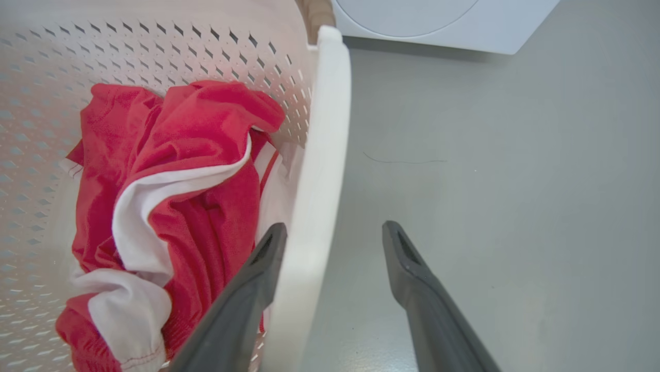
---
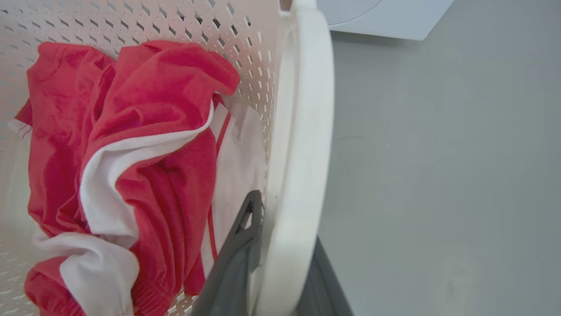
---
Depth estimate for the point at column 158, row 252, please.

11.5cm.

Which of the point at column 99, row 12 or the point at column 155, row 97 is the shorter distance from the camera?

The point at column 155, row 97.

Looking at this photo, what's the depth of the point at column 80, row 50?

16.2cm.

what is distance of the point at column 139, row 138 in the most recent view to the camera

10.4cm.

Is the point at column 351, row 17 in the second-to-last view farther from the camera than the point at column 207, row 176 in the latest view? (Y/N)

Y.

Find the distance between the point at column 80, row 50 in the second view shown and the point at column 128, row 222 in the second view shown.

14.0cm.

